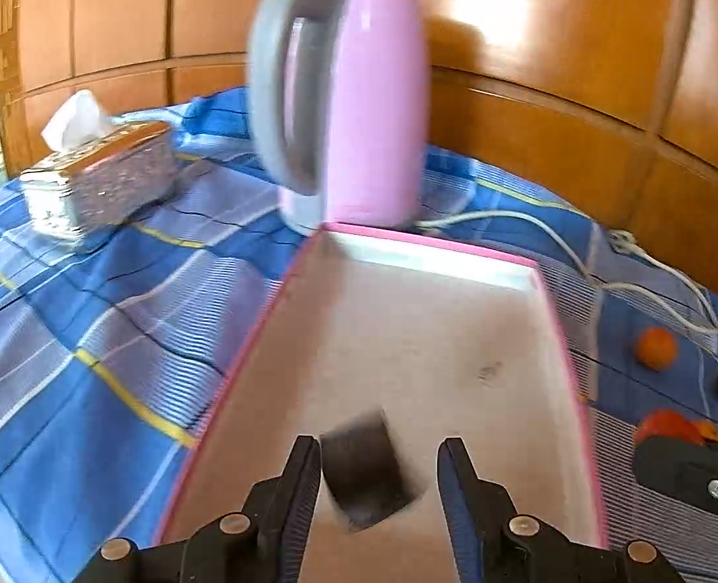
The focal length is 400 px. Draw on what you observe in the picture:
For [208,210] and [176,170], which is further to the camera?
[176,170]

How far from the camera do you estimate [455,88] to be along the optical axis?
0.46 meters

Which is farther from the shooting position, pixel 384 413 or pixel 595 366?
pixel 595 366

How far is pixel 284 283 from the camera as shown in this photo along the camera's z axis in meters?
0.26

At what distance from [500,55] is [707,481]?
48.7cm

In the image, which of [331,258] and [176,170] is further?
[176,170]

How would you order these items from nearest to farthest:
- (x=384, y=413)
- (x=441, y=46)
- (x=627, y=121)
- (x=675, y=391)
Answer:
(x=384, y=413)
(x=675, y=391)
(x=627, y=121)
(x=441, y=46)

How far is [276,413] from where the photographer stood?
205mm

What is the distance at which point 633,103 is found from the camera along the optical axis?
365 millimetres

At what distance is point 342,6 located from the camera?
0.812 feet

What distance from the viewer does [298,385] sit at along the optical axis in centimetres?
22.4

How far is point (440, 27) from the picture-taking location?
420mm

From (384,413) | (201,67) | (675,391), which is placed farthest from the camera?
(201,67)

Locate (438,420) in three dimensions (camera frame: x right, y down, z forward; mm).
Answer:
(44, 71, 213)

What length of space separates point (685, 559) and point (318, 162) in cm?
38.5

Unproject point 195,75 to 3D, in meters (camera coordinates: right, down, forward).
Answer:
(-0.284, -0.383, 0.589)

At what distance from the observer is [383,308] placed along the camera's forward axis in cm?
28.9

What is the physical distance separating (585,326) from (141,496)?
0.34 metres

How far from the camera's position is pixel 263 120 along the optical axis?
0.843 feet

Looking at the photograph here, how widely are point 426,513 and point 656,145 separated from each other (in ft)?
1.62

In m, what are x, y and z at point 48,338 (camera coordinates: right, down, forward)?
(-0.243, 0.027, 0.244)

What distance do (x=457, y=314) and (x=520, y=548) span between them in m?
0.23

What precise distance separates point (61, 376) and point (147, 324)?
0.07 metres
